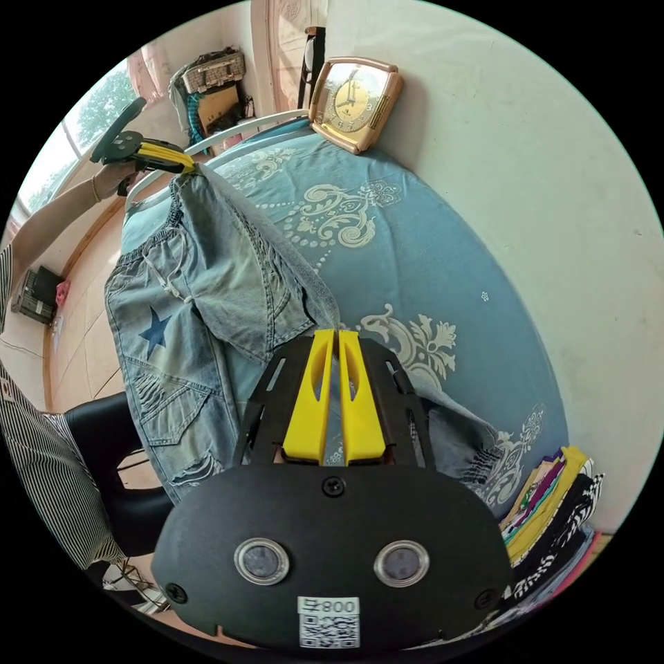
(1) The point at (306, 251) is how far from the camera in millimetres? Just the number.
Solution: 400
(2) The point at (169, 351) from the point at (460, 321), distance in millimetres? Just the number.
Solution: 621
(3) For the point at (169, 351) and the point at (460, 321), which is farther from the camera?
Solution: point at (460, 321)
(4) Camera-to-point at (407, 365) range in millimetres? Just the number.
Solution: 354
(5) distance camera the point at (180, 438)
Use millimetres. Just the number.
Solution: 292
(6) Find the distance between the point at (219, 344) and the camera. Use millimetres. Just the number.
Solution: 337
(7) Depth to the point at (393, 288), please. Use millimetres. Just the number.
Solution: 384
